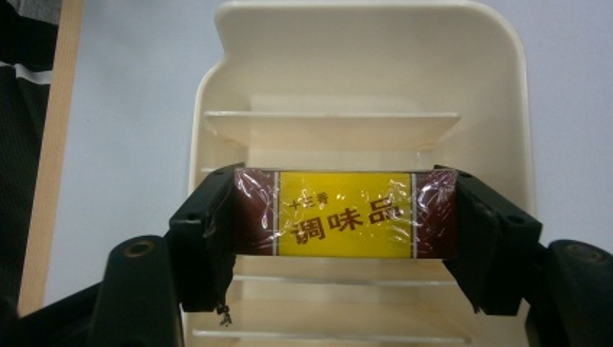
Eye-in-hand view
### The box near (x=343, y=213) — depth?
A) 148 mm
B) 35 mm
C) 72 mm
C) 72 mm

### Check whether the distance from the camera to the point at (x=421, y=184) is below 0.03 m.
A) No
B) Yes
A) No

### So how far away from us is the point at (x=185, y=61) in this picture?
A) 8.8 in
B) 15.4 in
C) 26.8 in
A) 8.8 in

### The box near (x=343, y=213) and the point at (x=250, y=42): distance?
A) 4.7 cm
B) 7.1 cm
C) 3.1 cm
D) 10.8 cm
D) 10.8 cm

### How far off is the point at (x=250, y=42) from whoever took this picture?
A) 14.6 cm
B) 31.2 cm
A) 14.6 cm

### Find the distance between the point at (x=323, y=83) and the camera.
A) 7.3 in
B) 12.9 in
A) 7.3 in

